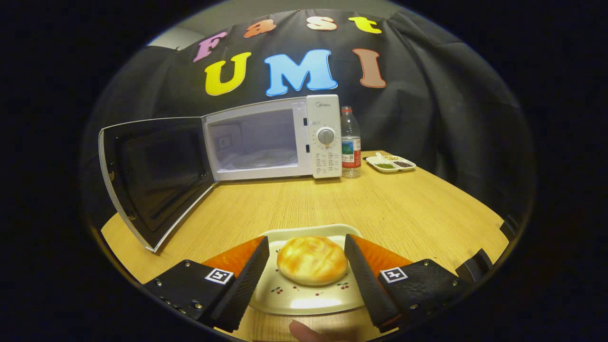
**Question:** How far apart are the round dial near x=326, y=136 and the wooden tabletop near x=403, y=209 in real space, point to point (mm)? No need to be exact.
**Answer:** Approximately 256 mm.

**Question:** Which one is more distant from the lens: the round golden bun near x=312, y=260 or the round dial near x=326, y=136?
**Answer:** The round dial is more distant.

**Question:** Which one is closer up, the wooden tabletop near x=403, y=209 or the small white divided dish near x=390, y=164?
**Answer:** Closer: the wooden tabletop

**Question:** Judging by depth only, is point x=234, y=91 nearer to the viewer than point x=431, y=195?
**Answer:** no

